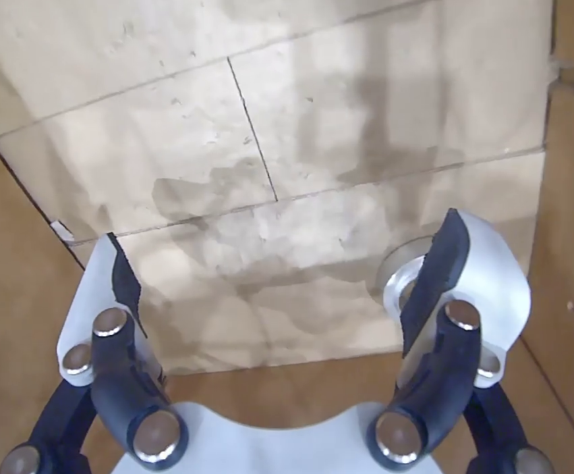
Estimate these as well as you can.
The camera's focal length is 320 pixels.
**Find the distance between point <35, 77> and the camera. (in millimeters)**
About 118mm from the camera.

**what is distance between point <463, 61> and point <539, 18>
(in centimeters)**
Roughly 2.8cm.

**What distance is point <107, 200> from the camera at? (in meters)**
Close to 0.151m.

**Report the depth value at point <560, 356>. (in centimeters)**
Depth: 14.8cm.

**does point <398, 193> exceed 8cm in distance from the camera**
Yes.

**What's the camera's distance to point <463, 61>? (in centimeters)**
About 10.7cm from the camera.

